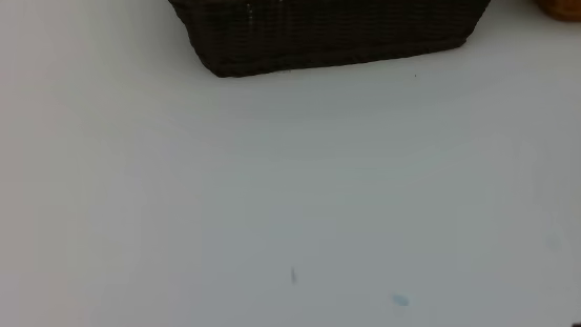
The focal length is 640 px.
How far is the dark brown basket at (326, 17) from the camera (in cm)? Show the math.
Actual size ≈ 20.0 cm
Edges: (172, 6), (486, 6)
Size in pixels = 486 − 172 = 314 px
Depth = focal length × actual size / size in pixels = 640 × 20.0 / 314 = 40.8 cm
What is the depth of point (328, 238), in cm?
35.2
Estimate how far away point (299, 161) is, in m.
0.387
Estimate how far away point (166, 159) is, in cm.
38.2
